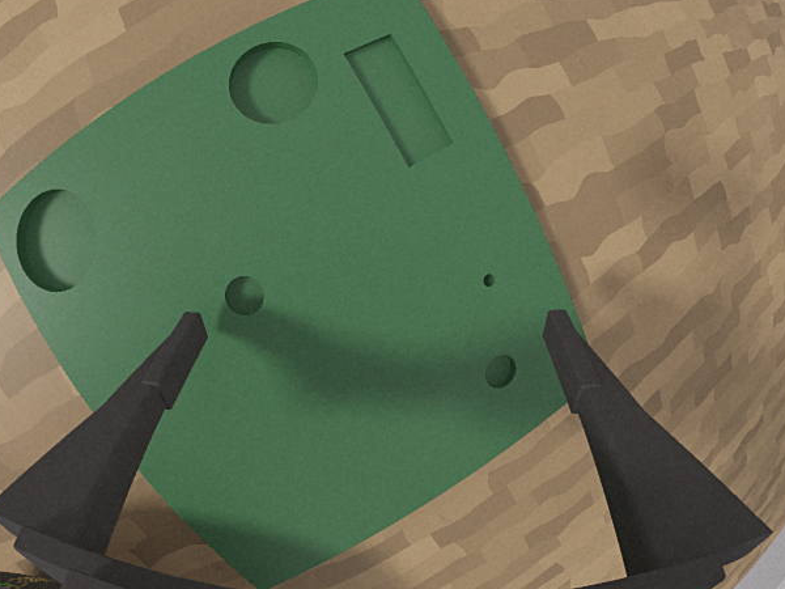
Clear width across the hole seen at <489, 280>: 0.5 cm
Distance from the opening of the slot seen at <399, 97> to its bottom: 0.3 cm
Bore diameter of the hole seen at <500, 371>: 1.4 cm
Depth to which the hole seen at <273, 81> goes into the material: 0.6 cm
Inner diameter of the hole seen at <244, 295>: 1.3 cm
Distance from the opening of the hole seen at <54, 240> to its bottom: 0.7 cm
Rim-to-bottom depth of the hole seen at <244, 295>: 0.5 cm
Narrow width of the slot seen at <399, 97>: 1.9 cm
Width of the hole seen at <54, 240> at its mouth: 3.5 cm
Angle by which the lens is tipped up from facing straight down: 17°
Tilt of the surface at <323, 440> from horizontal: 0°
